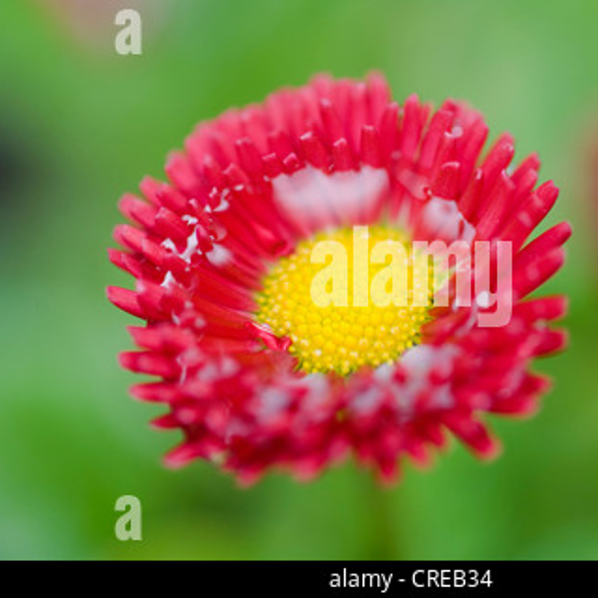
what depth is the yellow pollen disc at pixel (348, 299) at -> 9.9 cm
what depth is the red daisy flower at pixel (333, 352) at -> 9.7 cm
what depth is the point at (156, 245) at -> 9.5 cm
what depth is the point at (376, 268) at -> 10.1 cm
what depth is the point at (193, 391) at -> 8.6 cm
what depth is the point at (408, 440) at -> 8.5 cm
